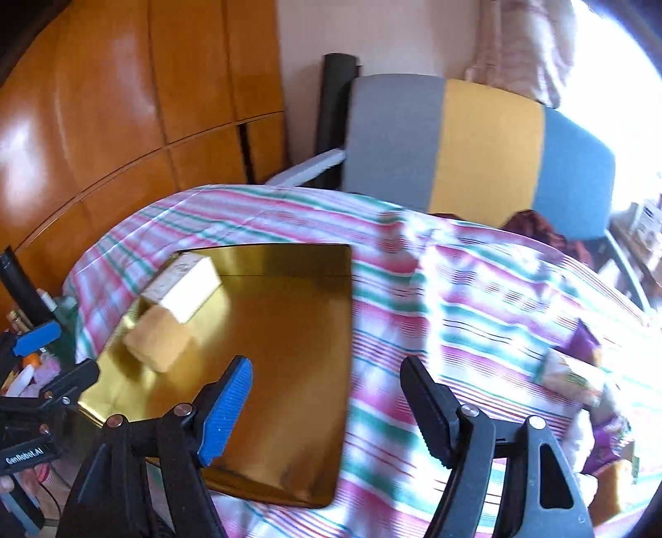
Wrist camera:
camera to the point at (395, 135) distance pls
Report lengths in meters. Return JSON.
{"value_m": 0.793}
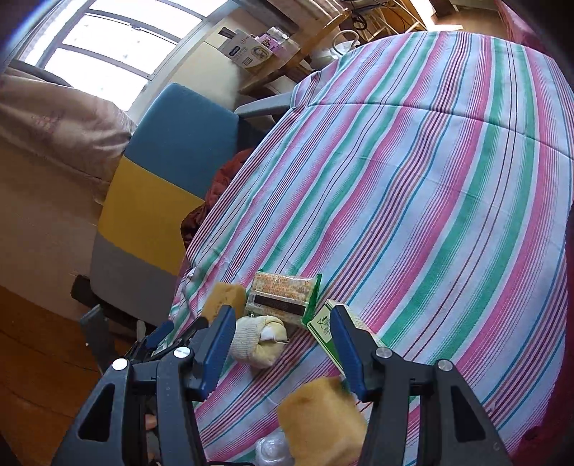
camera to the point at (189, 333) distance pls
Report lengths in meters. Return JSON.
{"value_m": 0.218}
